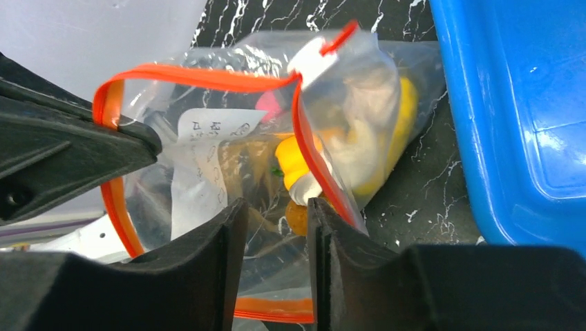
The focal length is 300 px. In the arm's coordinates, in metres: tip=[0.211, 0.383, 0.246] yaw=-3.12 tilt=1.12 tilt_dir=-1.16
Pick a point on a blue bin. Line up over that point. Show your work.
Blue bin: pixel (513, 41)
Where the gripper would land: (408, 200)
Gap right in the image ≈ 0.105 m
Gap up in the image ≈ 0.148 m
Image right, in the arm's axes = (cos(yaw), sin(yaw)) = (cos(-3.12), sin(-3.12)) = (-1.000, -0.022)
Image up, in the arm's axes = (-sin(yaw), cos(yaw)) = (0.022, -1.000)
Move = gap right × image right + gap up × image up = 0.105 × (-1.000, -0.022) + 0.148 × (0.022, -1.000) = (-0.102, -0.150) m
Goal = tip + move = (0.211, 0.383) + (-0.102, -0.150) = (0.109, 0.233) m
Length of the move = √((-0.102)² + (-0.150)²) = 0.181 m
Lined up before the move (within 0.02 m)? 0.181 ≥ 0.02, so no
